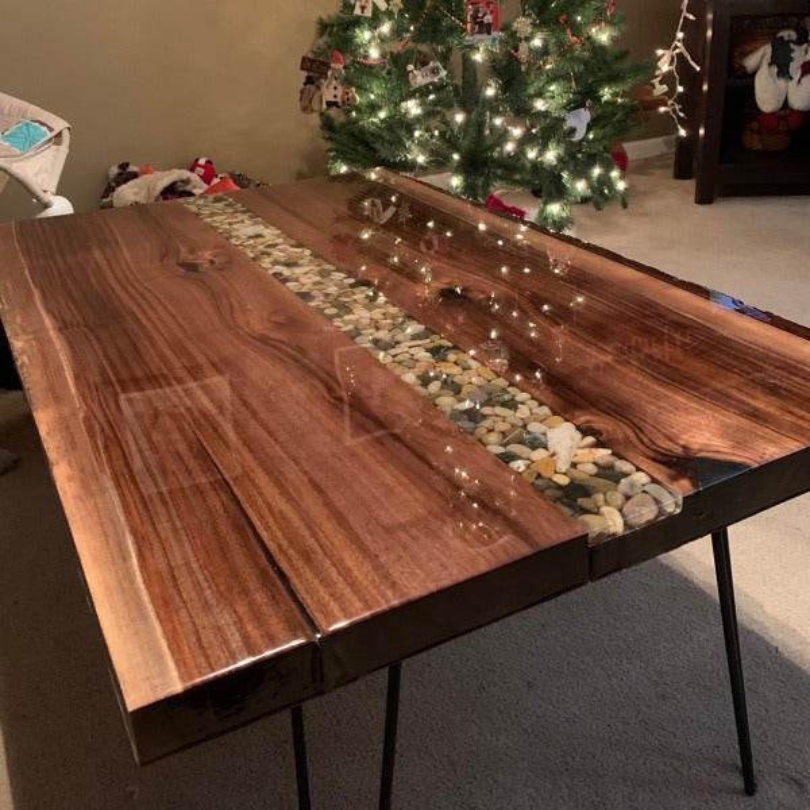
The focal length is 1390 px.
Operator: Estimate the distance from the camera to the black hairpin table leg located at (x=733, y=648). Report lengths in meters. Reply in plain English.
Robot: Looking through the camera, the black hairpin table leg located at (x=733, y=648) is about 3.24 meters away.
